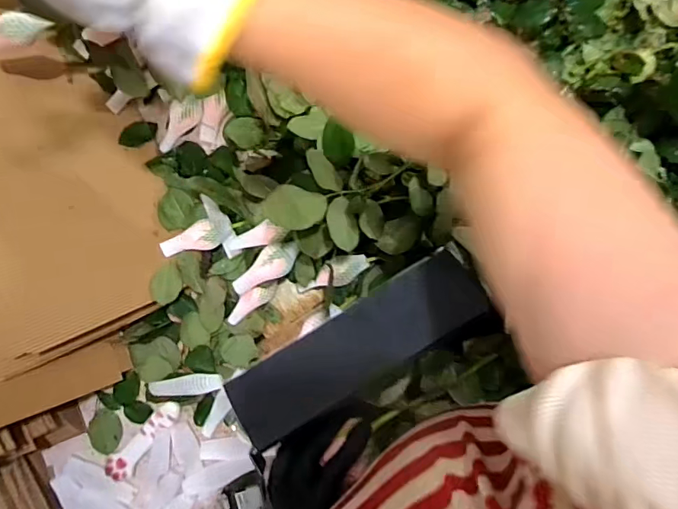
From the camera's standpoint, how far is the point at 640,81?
0.520 metres

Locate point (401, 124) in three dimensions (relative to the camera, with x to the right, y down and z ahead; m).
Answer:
(0.037, -0.077, 0.264)

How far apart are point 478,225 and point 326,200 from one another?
213 millimetres

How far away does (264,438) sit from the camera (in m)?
0.352

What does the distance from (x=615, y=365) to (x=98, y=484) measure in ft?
1.915

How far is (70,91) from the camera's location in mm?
541

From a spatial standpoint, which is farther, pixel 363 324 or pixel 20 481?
pixel 20 481

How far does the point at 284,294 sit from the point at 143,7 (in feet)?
1.120

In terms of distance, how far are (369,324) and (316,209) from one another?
0.128 meters

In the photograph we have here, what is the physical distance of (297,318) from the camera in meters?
0.530

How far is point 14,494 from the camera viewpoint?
477 mm

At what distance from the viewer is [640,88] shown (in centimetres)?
52.3

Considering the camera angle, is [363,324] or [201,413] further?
[201,413]

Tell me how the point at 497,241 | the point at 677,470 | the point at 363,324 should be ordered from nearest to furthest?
the point at 677,470 → the point at 497,241 → the point at 363,324

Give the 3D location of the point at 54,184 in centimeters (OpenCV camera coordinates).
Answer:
(-31.0, -7.6, 48.7)

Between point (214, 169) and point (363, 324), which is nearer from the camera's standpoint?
point (363, 324)

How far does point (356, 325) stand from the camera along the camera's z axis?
0.357m

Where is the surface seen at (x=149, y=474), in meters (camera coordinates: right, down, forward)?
(-0.226, 0.262, 0.532)

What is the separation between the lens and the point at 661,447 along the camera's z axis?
0.134 meters

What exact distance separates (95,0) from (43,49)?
381mm

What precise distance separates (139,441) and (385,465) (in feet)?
1.161

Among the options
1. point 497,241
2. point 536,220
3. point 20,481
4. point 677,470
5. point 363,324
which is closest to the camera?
point 677,470

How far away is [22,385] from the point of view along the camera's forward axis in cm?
44.3
